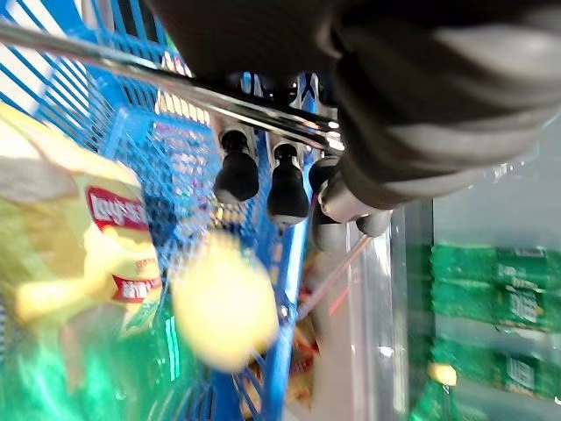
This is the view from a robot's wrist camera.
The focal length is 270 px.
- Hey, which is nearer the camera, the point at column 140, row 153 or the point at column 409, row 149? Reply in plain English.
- The point at column 409, row 149 is closer to the camera.
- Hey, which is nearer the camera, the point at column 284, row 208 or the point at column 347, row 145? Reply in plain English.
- The point at column 347, row 145 is closer to the camera.
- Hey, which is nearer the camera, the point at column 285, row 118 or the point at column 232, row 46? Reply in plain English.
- The point at column 232, row 46 is closer to the camera.
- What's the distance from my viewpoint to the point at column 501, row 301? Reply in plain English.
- Its depth is about 16.4 inches.
